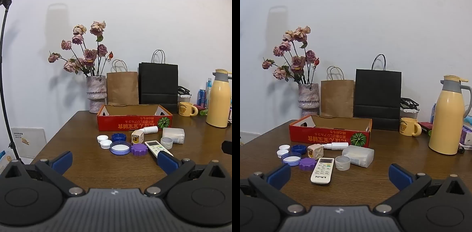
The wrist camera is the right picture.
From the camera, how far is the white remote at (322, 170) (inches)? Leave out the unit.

14.1

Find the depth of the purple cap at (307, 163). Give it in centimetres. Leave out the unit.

39.6

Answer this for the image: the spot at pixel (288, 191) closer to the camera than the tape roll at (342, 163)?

Yes

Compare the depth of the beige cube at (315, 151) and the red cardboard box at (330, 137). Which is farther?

red cardboard box

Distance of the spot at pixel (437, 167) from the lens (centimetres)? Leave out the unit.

43.0

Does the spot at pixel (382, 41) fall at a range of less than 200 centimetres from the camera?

Yes

